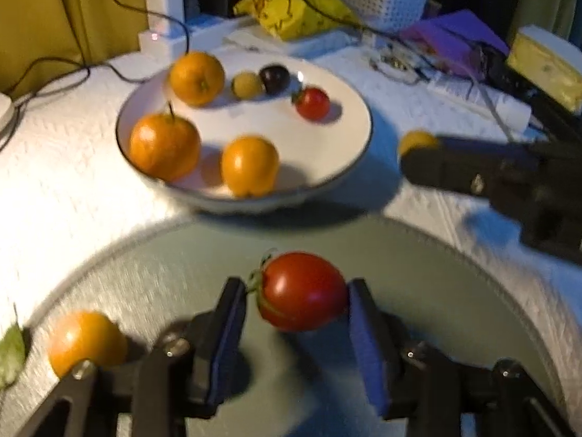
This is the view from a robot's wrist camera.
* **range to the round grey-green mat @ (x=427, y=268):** 170 millimetres.
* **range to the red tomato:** 107 millimetres.
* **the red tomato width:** 33 millimetres.
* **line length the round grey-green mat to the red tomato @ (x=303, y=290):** 97 millimetres.
